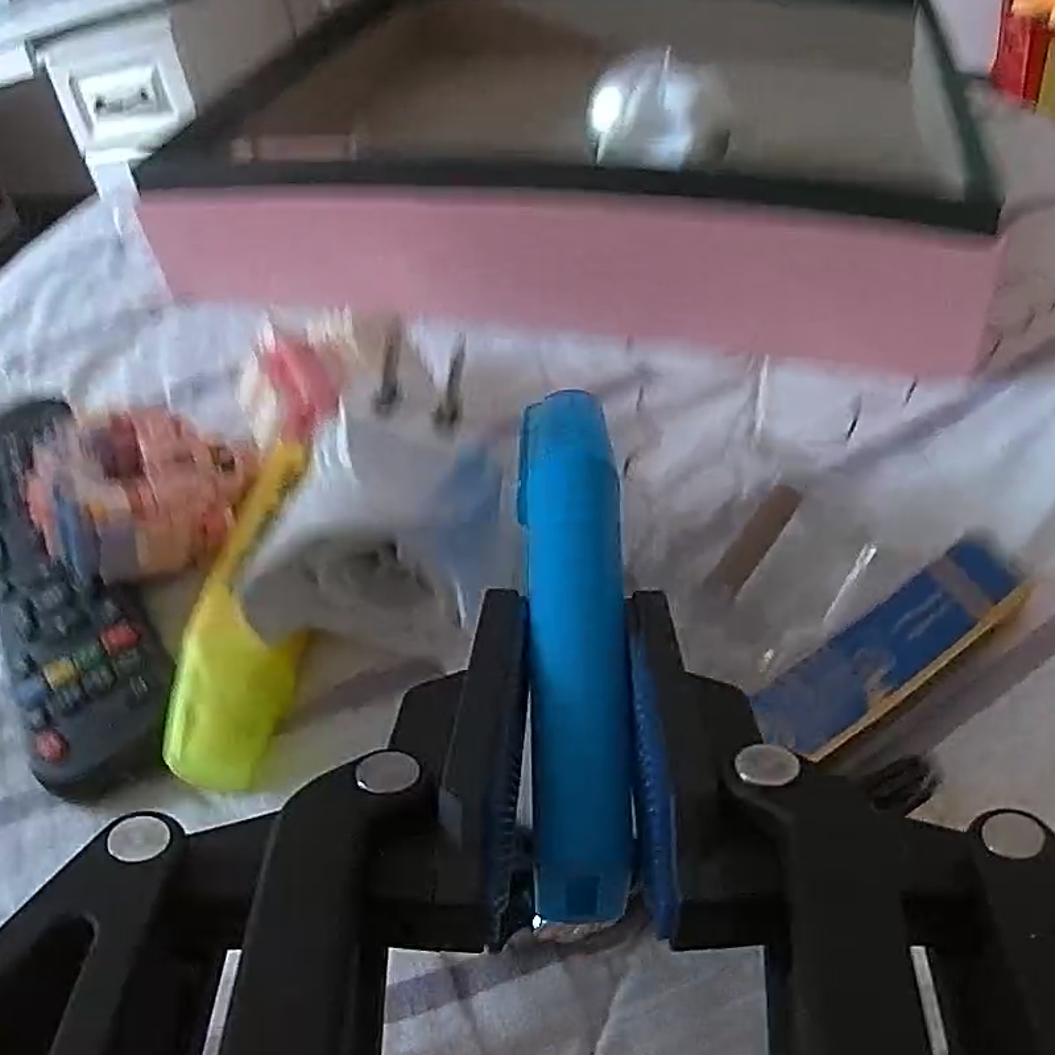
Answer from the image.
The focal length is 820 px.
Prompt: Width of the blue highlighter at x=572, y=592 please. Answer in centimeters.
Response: 1.3 centimeters

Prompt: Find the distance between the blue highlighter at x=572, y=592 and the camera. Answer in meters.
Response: 0.111 meters

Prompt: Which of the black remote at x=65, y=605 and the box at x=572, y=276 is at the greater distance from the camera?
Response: the box

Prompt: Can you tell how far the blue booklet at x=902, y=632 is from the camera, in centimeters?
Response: 14.5 centimeters

